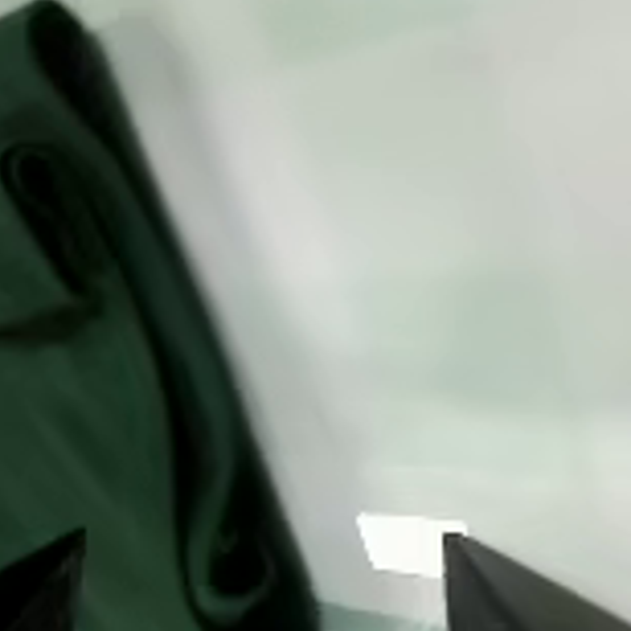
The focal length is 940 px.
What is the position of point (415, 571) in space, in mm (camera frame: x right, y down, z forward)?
(24, 61, 223)

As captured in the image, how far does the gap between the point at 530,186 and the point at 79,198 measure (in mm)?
103

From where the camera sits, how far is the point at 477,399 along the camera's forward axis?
0.628 feet

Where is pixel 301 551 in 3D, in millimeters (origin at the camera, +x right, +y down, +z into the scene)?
(-4, 62, 242)

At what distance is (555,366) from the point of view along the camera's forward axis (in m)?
0.178

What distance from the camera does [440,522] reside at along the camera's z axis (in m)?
0.212

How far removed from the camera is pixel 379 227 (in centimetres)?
18.6

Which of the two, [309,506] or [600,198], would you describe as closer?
[600,198]

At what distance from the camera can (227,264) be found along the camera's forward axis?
212 mm

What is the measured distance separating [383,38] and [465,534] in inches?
4.19

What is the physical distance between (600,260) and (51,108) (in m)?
0.119

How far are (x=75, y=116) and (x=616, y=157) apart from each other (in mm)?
114

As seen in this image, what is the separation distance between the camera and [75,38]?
0.671 feet

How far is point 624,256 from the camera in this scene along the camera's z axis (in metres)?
0.162

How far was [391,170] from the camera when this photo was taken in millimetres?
179

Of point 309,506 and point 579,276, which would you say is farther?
point 309,506

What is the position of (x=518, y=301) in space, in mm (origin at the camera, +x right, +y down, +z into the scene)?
(37, -3, 176)

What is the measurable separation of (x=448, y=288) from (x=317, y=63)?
0.049 metres

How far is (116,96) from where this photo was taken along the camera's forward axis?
0.679 feet

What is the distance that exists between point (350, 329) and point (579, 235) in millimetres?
55
